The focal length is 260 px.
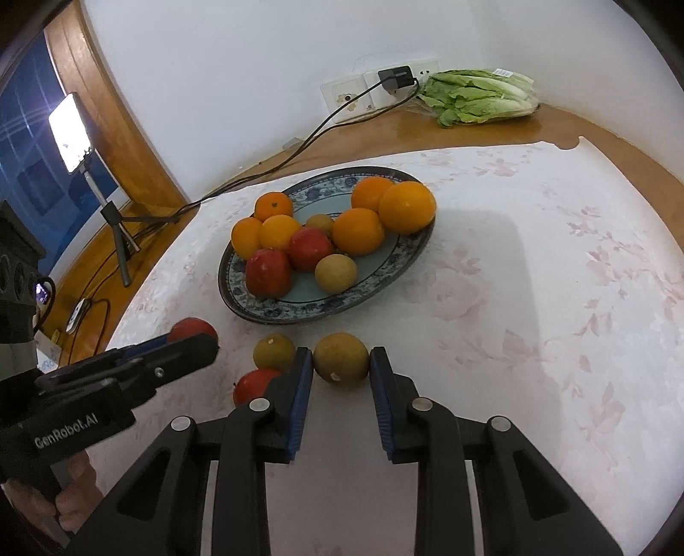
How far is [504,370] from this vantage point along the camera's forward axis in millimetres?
106

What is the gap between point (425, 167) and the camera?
9.59 inches

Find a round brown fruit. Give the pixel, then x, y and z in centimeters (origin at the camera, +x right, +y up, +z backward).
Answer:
(341, 366), at (0.0, -3.5, -11.3)

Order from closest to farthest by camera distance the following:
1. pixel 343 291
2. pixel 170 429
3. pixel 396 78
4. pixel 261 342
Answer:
pixel 170 429 → pixel 261 342 → pixel 343 291 → pixel 396 78

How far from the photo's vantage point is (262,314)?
16.1cm

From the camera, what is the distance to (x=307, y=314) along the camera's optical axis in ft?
0.507

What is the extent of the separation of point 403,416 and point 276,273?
0.118 meters

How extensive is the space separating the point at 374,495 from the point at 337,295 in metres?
0.115

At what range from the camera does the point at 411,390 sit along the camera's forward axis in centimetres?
8.8

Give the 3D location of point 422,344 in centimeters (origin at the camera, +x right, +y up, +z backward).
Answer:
(4.2, -3.0, -13.1)

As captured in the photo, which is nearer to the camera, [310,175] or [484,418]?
[484,418]

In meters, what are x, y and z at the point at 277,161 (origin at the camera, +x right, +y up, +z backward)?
(-0.117, 0.228, -0.429)

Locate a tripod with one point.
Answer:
(111, 214)

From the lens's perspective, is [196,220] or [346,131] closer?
[196,220]

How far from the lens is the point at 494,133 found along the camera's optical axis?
0.880 ft

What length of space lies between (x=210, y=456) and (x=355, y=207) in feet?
0.563

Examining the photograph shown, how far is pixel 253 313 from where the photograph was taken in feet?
0.540

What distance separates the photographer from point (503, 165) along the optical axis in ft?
0.674

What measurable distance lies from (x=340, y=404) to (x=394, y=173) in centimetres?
18.8
